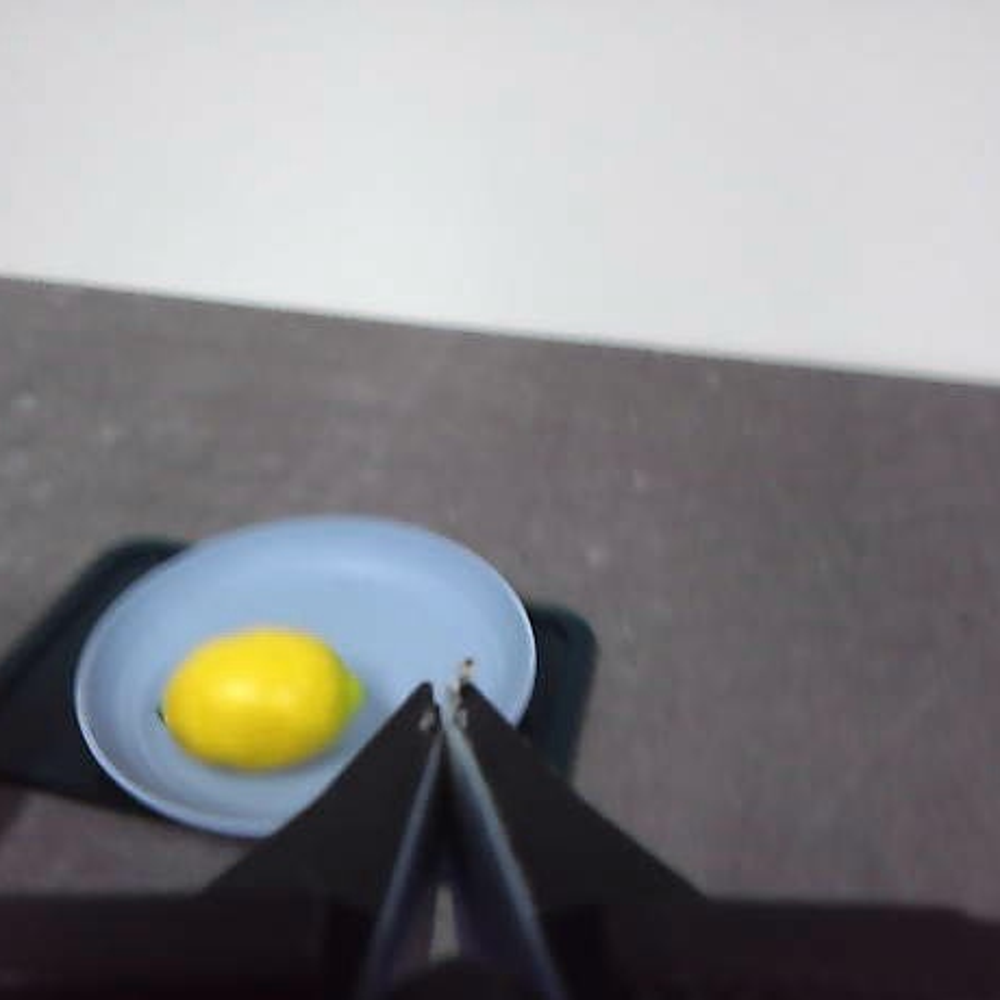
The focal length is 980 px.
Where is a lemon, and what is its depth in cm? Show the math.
Location: (261, 696)
Opposite edges: (164, 698), (361, 698)
Apparent span = 361 - 164 = 197 px
Physical span ≈ 8.0 cm
Depth = focal length · physical span / apparent span = 980 · 8.0 / 197 = 39.8 cm
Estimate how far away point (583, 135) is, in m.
0.698
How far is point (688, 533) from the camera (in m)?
0.571
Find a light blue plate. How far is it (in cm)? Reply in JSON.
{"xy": [396, 596], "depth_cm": 50.1}
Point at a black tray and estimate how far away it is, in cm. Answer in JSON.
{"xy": [16, 733], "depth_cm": 43.8}
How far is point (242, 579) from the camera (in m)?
0.504
